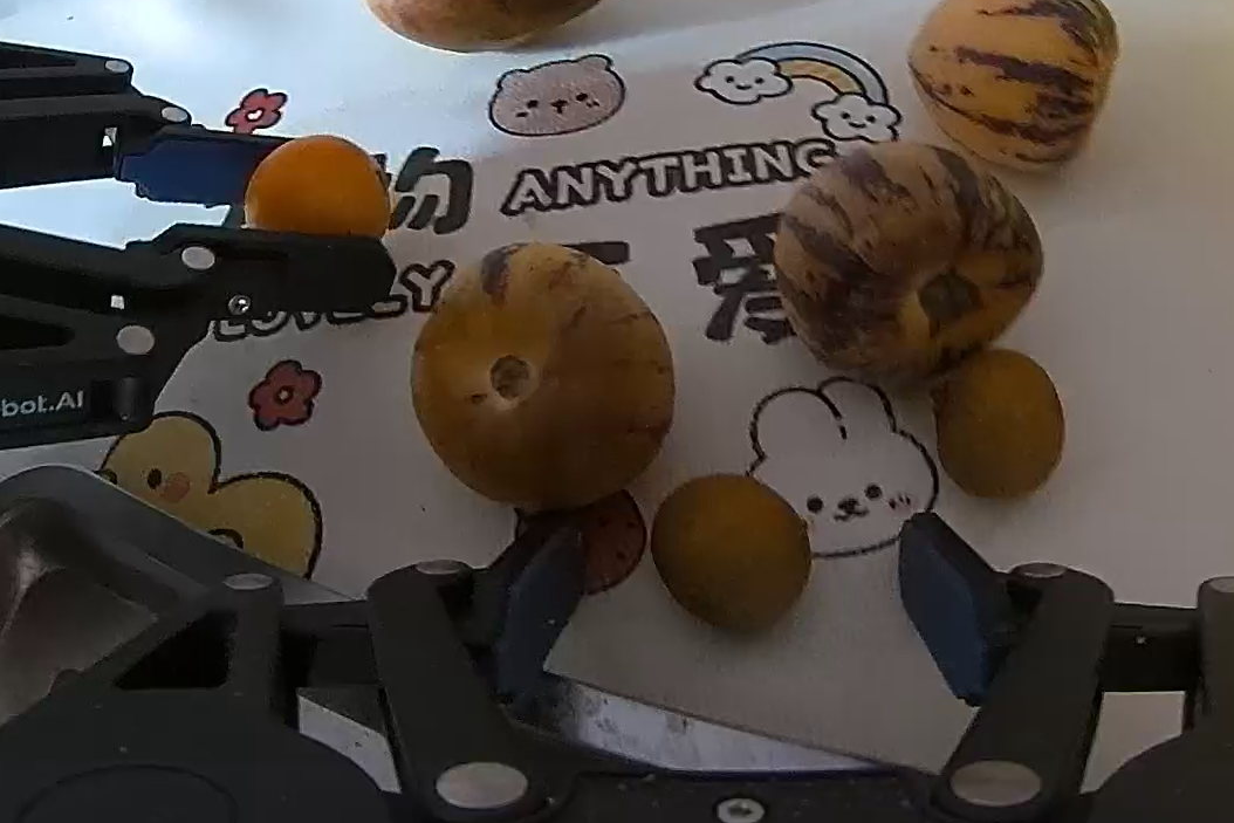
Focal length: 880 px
Query: Give your best guess for how wide the brown round fruit at <727, 542> is. Give it in cm. Just the number.
Result: 2.9
Query: Could you figure out which of the small orange fruit at <317, 184> and the brown round fruit at <727, 542> is farther away?
Result: small orange fruit
